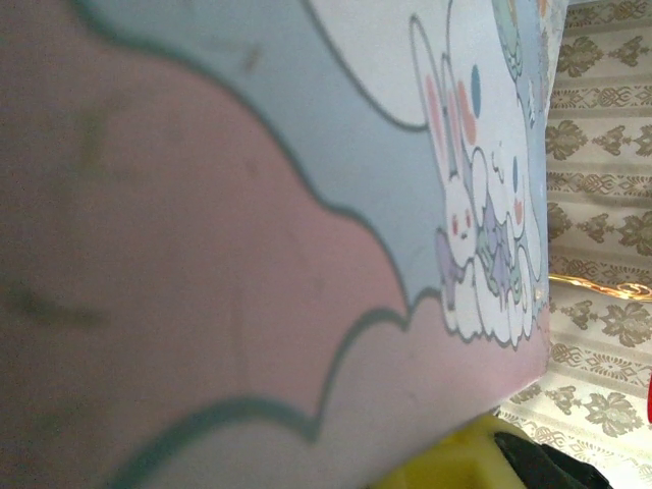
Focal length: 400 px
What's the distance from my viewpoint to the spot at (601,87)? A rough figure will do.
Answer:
Roughly 642 mm.
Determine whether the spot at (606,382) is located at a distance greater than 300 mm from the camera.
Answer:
Yes.
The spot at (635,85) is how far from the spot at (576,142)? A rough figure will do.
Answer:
Roughly 112 mm.
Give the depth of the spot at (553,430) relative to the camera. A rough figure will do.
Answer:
Roughly 641 mm.
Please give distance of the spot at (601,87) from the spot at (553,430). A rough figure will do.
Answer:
Roughly 567 mm.
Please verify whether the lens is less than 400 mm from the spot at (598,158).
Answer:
No.
